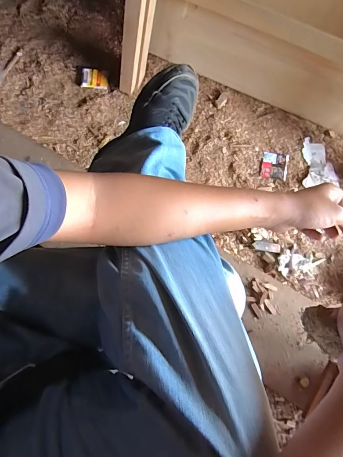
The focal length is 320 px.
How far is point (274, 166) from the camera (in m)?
1.082
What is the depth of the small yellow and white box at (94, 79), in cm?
111.8
